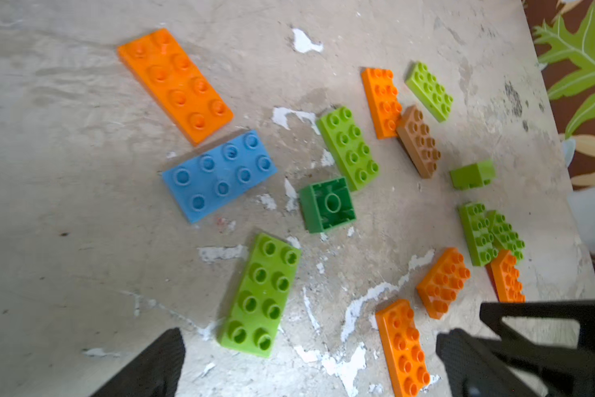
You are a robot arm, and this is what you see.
To get my fingers lined up with the tan brick near x=419, y=141, which way and how far do I move sideways? Round it. Use a full sentence.
Answer:
The left/right gap between the gripper fingers and the tan brick near x=419, y=141 measures 10 centimeters to the right.
The gripper must shift which way to line up with the lime green brick near x=260, y=295, left or right? Use a full sentence.
Answer:
To grasp the lime green brick near x=260, y=295, the jaws have to slide left.
need to line the fingers up with the orange brick near x=402, y=350, which way, left or right? Use a full sentence.
Answer:
In the photo, the orange brick near x=402, y=350 is found to the right of the gripper.
Would the hand remain short of the lime green brick near x=260, y=295 following a 2.4 centimeters forward move along its axis?
Answer:
yes
Give the fingertip-relative position of the blue brick near x=220, y=176, gripper frame. Round it. Use a full sentence.
Answer:
For the tool tip to get to the blue brick near x=220, y=176, move it 6 centimeters to the left, 2 centimeters up and 9 centimeters forward.
How far would my fingertips travel in a straight line to get to the dark green square near x=327, y=205? Round it. Use a full sentence.
Answer:
The dark green square near x=327, y=205 lies roughly 11 centimeters from the fingertips.
